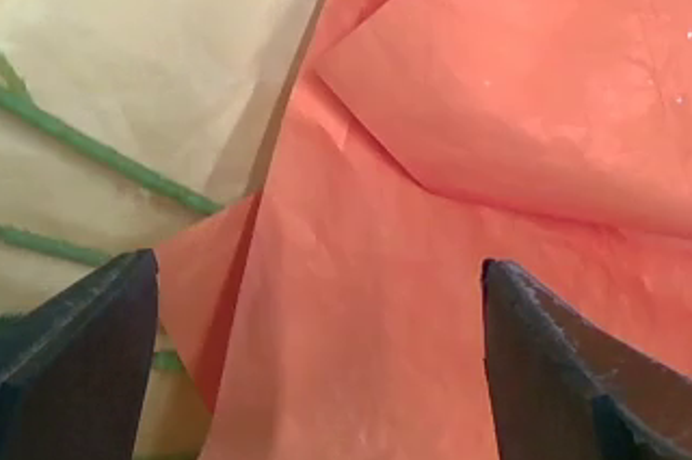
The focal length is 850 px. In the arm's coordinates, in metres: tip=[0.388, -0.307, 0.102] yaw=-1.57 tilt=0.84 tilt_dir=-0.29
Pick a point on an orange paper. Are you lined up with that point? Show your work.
Orange paper: at (660, 46)
Going straight down, the gripper lands at: (240, 216)
Offset right in the image ~ 0.105 m
Offset up in the image ~ 0.045 m
Image right, in the arm's axes = (cos(yaw), sin(yaw)) = (cos(-1.57), sin(-1.57)) = (0.001, -1.000)
Image up, in the arm's axes = (-sin(yaw), cos(yaw)) = (1.000, 0.001)
Move = offset right * image right + offset up * image up = 0.105 * (0.001, -1.000) + 0.045 * (1.000, 0.001) = (0.045, -0.105) m
New position = tip + move = (0.388, -0.307) + (0.045, -0.105) = (0.433, -0.412) m
Length of the move = sqrt(0.045**2 + (-0.105)**2) = 0.114 m
Lined up (within 0.02 m)? 0.114 >= 0.02, so no
